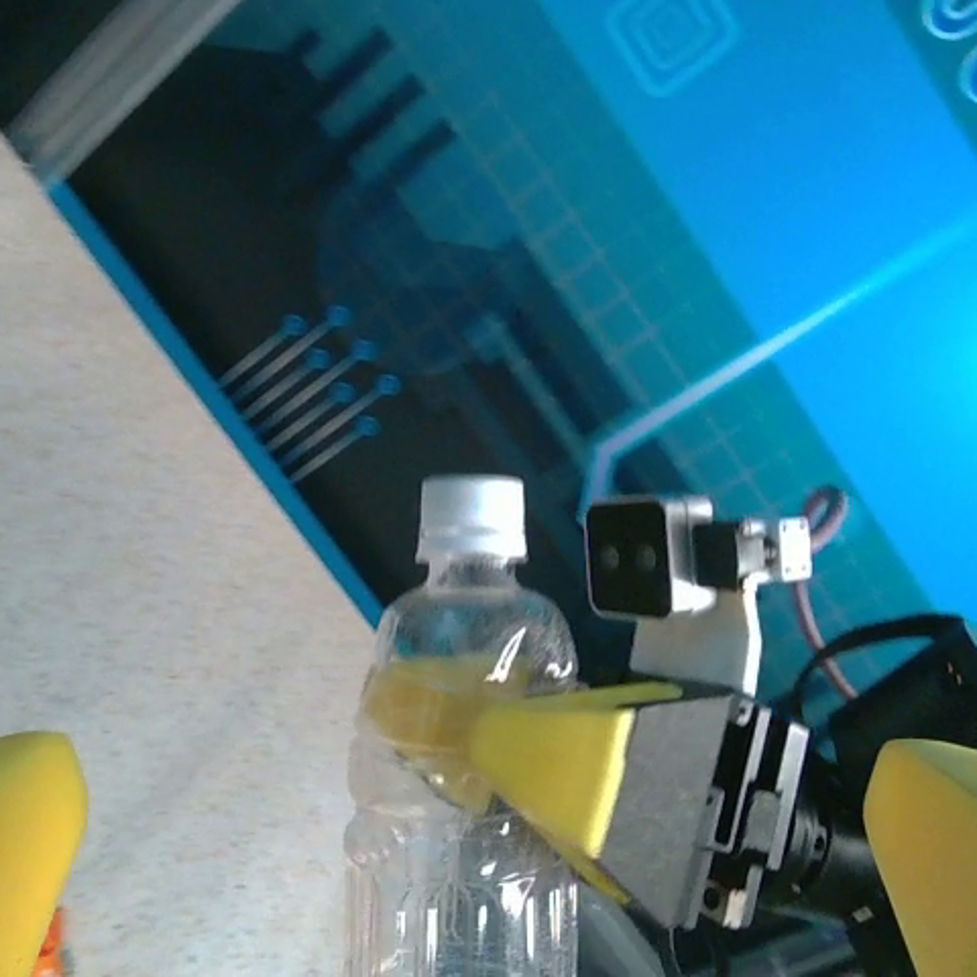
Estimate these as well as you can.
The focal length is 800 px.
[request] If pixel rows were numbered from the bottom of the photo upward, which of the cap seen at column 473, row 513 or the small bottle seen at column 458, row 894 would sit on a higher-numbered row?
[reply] The cap
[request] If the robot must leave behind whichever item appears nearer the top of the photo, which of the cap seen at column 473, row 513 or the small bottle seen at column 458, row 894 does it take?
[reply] The small bottle
